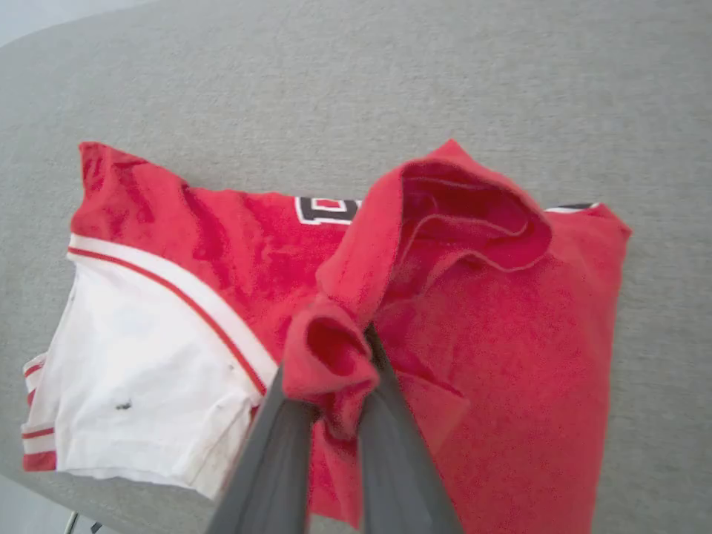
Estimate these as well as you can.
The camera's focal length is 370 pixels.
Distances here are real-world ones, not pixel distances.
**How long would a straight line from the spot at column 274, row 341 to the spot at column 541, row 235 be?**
12.3 cm

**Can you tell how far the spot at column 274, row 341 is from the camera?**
17.0 cm

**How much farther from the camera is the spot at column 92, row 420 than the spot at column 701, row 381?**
4.5 cm

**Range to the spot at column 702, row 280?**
15.3 cm

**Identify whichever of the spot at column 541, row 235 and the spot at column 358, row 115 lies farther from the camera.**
the spot at column 358, row 115

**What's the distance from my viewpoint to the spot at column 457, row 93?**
22.0 cm

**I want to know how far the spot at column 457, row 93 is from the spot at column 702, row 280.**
15.1 cm

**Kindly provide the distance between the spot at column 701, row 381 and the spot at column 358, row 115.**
21.0 cm

